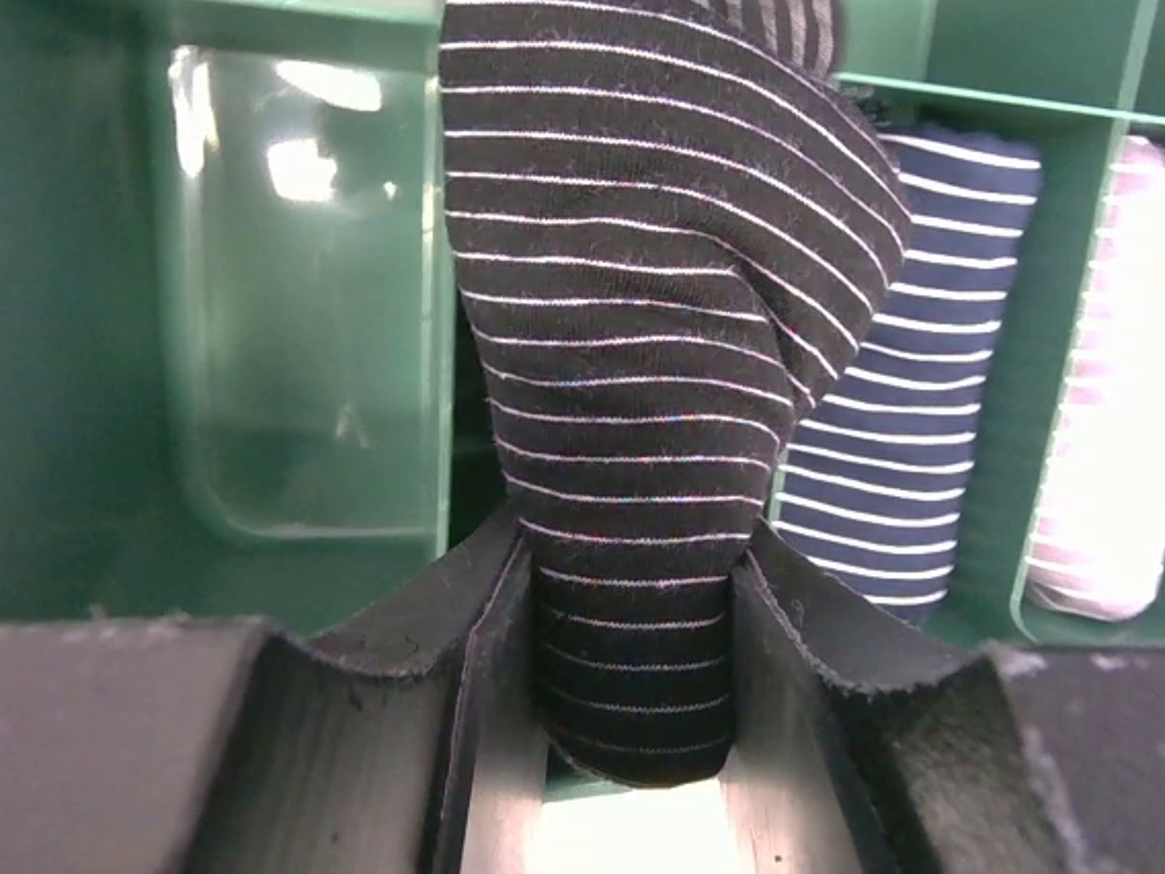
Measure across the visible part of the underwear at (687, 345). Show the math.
Real span ≈ 5.3 cm
Edges: (487, 385), (875, 309)
Span in pixels = √((875 − 487)² + (385 − 309)²) = 395 px
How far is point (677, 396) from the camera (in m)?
0.10
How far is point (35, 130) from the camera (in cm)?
11.2
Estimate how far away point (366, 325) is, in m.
0.18
